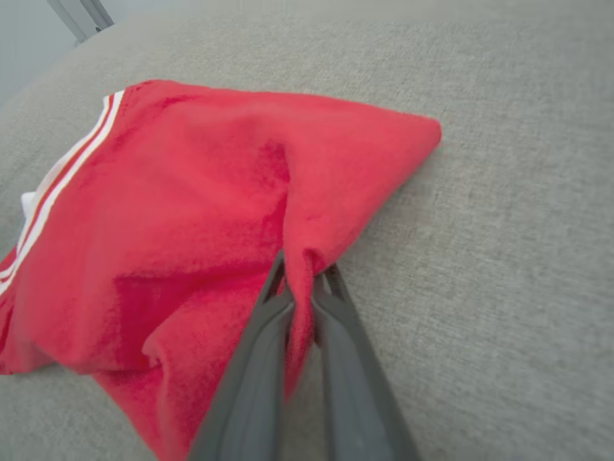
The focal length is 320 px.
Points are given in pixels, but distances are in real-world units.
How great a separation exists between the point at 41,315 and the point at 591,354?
0.730 ft

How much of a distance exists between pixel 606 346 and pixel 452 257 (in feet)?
0.17

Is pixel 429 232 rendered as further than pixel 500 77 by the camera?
No

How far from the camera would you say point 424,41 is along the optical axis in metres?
0.22

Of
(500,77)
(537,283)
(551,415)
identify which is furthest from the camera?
(500,77)

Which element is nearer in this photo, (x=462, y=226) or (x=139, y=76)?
(x=462, y=226)

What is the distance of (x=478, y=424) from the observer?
0.323 feet

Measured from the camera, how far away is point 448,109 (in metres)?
0.17

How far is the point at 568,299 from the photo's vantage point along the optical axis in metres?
0.11

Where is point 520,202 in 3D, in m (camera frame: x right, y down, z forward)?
(0.089, -0.011, 0.134)

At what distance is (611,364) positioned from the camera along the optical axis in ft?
0.32

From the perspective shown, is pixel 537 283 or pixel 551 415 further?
pixel 537 283

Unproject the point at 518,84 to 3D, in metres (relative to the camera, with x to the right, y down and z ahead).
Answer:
(0.115, -0.079, 0.174)

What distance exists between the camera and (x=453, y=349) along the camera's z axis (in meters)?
0.11

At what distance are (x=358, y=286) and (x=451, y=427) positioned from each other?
54mm

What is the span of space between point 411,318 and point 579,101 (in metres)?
0.14

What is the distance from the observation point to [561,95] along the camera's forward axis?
6.45 inches

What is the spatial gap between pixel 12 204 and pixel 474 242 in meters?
0.31

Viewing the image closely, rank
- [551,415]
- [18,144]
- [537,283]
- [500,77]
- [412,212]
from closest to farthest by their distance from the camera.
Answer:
[551,415], [537,283], [412,212], [500,77], [18,144]

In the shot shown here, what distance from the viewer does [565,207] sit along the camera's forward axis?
129 mm

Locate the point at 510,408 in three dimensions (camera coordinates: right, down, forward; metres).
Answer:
(0.063, 0.055, 0.099)

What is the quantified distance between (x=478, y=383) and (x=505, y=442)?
0.02m

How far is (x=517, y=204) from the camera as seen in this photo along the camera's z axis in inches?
5.26
